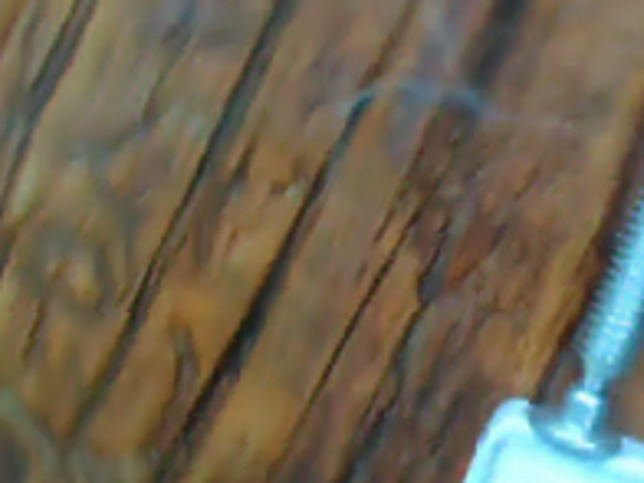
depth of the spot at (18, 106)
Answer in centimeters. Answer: Approx. 39.2cm
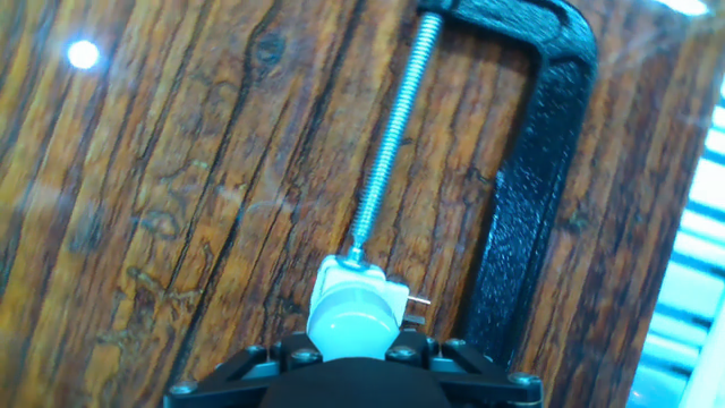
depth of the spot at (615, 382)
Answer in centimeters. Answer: Approx. 37.5cm
